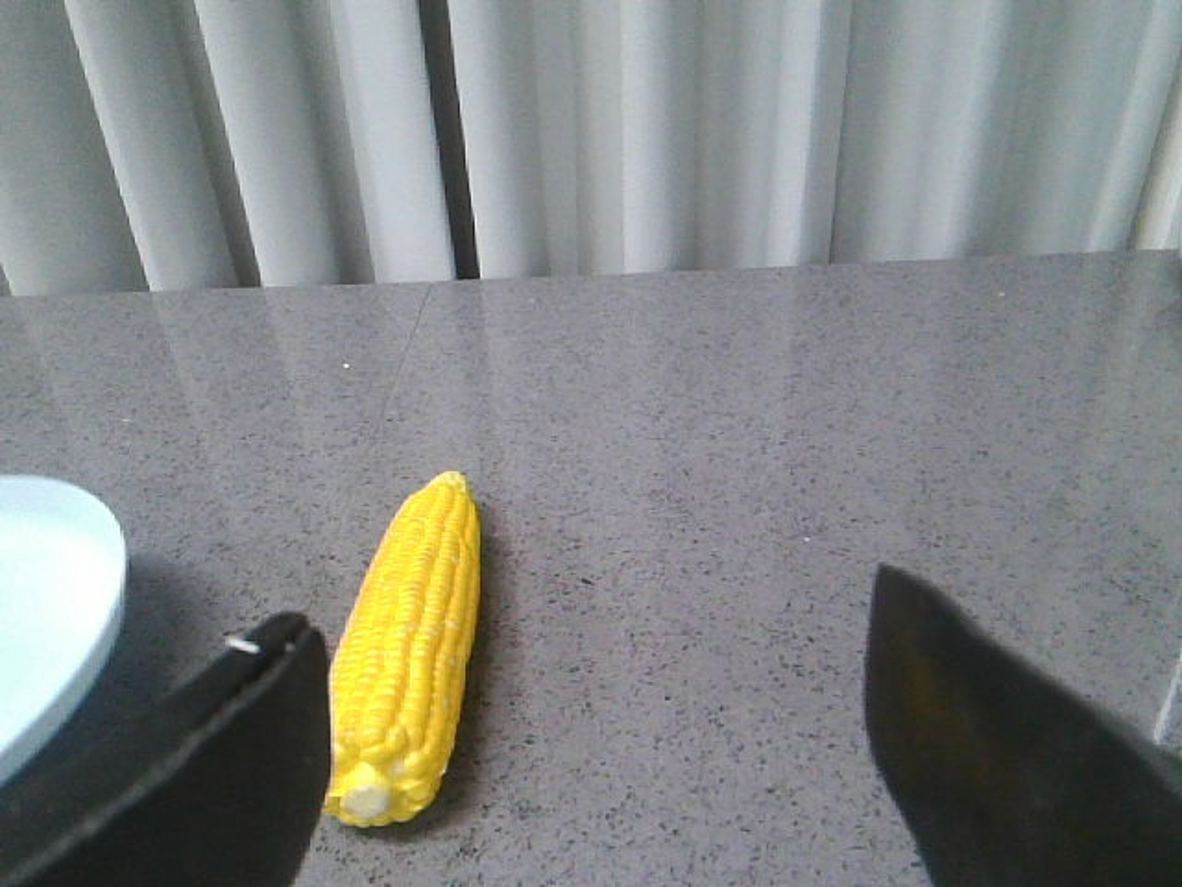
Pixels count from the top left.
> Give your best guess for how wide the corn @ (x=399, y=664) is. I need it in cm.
4.3 centimeters
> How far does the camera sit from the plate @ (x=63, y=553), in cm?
41.1 centimeters
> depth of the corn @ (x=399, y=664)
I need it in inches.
12.0 inches
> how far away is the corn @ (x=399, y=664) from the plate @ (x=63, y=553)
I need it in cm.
20.4 centimeters
